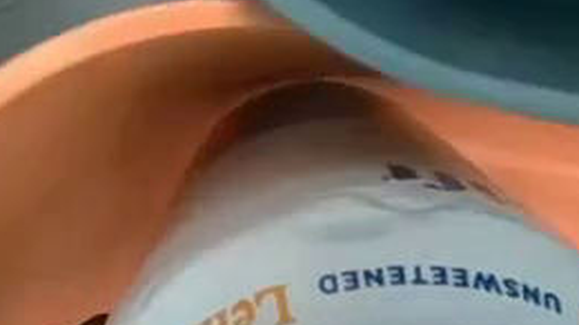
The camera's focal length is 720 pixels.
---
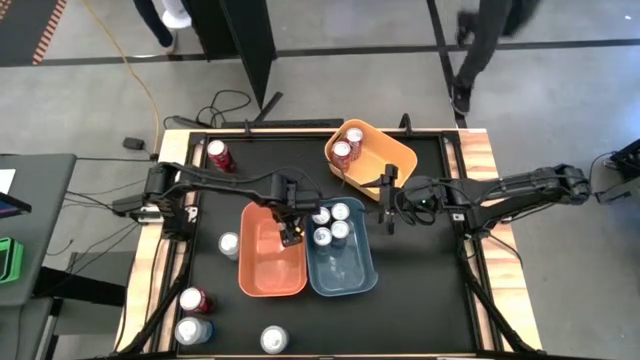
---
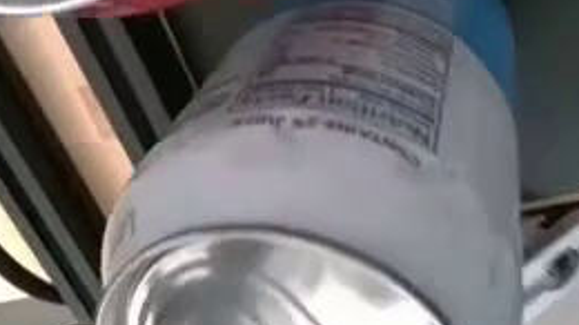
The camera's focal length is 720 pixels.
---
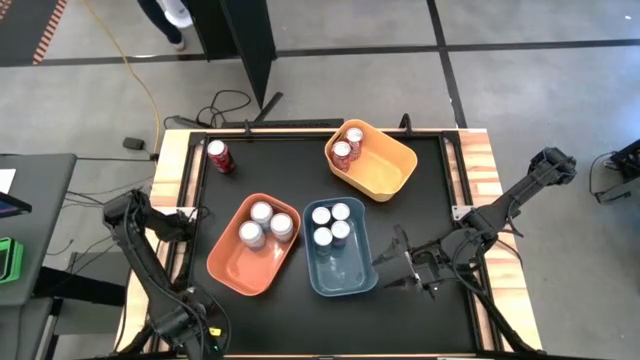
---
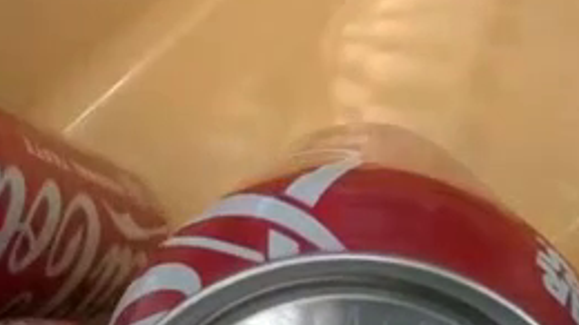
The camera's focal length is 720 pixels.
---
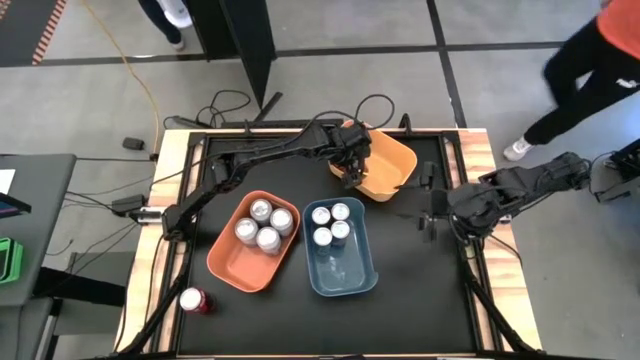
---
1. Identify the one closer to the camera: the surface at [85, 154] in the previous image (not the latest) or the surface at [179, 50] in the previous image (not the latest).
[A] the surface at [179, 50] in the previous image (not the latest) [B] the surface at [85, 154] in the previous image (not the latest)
B
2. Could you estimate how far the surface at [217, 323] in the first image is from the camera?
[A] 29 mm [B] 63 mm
B
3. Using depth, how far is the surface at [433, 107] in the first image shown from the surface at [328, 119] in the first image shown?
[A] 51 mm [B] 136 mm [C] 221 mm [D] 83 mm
A
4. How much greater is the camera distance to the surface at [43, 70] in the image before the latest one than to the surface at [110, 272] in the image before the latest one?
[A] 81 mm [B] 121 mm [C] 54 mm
C
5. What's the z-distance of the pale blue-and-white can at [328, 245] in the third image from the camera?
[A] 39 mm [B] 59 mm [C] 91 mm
C
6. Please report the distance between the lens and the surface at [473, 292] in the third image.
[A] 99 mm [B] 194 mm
A
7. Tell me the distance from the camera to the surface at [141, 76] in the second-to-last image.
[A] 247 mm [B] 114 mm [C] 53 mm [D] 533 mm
A
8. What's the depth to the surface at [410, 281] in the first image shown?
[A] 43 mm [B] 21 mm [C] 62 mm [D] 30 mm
C
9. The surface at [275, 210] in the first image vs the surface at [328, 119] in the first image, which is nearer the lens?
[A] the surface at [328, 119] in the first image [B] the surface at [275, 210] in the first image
B
